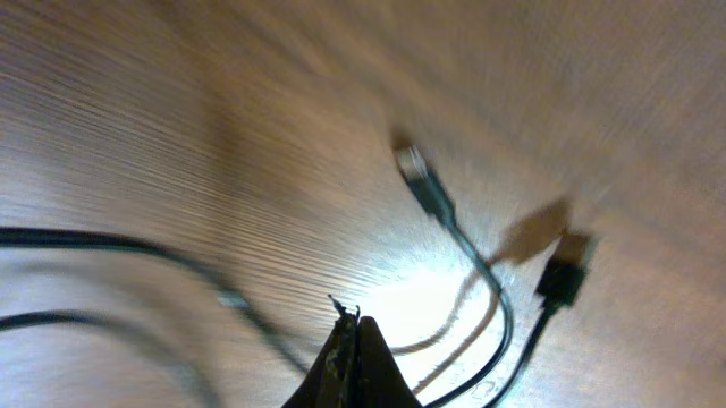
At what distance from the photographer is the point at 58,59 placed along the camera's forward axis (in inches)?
3.21

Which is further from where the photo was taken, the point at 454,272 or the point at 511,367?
the point at 511,367

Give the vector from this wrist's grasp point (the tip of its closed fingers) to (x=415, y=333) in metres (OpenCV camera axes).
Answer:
(0.021, 0.017, 0.050)

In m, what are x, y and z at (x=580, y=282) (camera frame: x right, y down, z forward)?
(0.089, 0.032, 0.150)

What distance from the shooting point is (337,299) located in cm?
12.8

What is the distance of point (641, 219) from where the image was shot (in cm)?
15.0

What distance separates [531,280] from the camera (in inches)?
5.84

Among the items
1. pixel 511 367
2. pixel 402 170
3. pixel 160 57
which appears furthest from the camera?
pixel 511 367

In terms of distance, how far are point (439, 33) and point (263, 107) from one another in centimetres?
5.1

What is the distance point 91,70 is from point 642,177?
0.180 m

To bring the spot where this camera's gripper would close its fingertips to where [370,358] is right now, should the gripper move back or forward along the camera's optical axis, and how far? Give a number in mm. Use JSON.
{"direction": "back", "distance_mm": 26}

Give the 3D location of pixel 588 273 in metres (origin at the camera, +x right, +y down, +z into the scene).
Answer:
(0.095, 0.029, 0.155)

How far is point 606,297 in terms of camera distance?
6.52 inches

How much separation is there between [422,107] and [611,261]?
4.51 inches

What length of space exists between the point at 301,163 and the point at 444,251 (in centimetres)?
6.0

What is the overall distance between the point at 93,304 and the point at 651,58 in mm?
191

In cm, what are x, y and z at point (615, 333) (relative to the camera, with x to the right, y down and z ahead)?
(12.4, 6.4, 18.0)

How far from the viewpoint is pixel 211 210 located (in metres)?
0.104

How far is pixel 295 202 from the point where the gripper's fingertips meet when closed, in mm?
42

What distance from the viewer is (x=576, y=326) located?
169mm

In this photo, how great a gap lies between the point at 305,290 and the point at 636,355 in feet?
0.606

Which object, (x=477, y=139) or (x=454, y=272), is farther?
(x=454, y=272)

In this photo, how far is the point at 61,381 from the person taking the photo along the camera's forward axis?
11.6cm

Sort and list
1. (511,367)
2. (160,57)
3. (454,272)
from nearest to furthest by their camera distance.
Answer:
(160,57)
(454,272)
(511,367)

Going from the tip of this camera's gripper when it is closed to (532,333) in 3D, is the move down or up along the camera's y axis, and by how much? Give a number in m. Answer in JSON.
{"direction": "down", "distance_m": 0.024}

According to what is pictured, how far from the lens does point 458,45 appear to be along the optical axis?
0.334 ft
